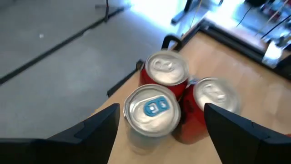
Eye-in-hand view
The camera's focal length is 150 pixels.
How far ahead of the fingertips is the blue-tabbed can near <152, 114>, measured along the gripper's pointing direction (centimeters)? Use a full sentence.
In the gripper's forward direction, the gap from the tips to the blue-tabbed can near <152, 114> measures 2.1 centimeters.
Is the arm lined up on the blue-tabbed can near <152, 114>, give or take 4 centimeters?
Yep.
